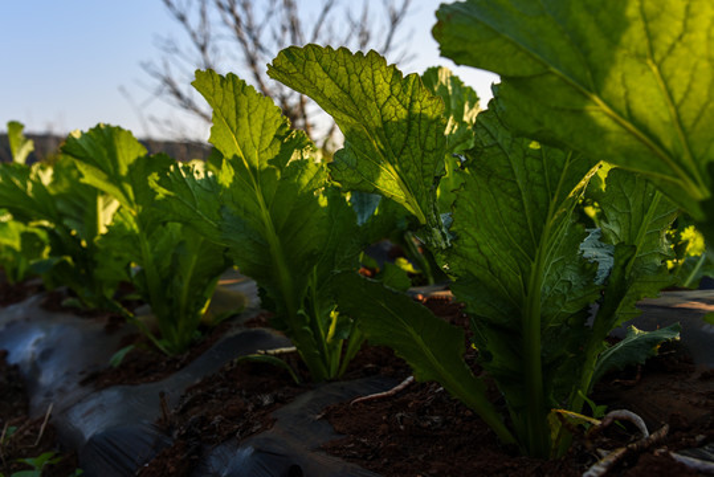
Operator: Find which of the leafy green vegetable seen at (x=523, y=266) and point (x=587, y=131) lies farther from the camera. Tell me briefly.
Robot: The leafy green vegetable seen at (x=523, y=266) is the farther one.
Operator: Please estimate how far point (x=262, y=137) lies from the leafy green vegetable seen at (x=523, y=266). In mm, please. Tell me briefly.
Robot: They're about 344 mm apart.
Operator: How far does point (x=661, y=150) sit from point (x=587, y=131)? In mm, please. Tell me briefly.
Robot: About 51 mm, straight-line.
Operator: Point (x=602, y=15) — depth? In mm, please. Tell me briefly.
Robot: 584 mm or so.
Operator: Tell me if point (x=661, y=150) is farther away than point (x=262, y=137).
Robot: nope
